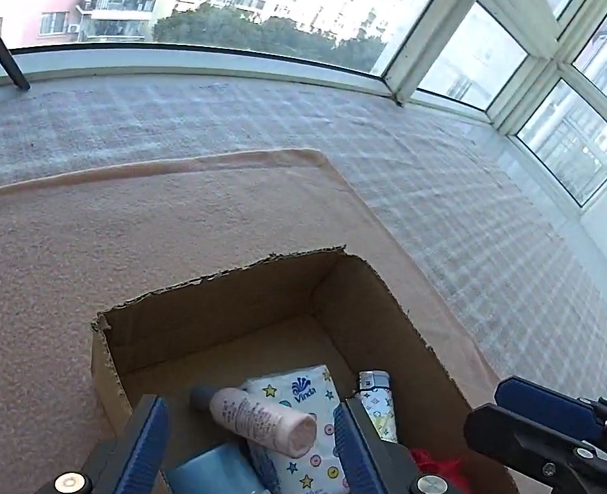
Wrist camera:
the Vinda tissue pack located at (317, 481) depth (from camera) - 7.0 inches
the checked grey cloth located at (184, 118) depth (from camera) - 16.2 inches
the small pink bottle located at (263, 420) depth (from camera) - 6.8 inches
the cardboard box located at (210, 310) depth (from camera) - 8.3 inches
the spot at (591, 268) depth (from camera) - 34.9 inches
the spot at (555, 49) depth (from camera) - 42.6 inches
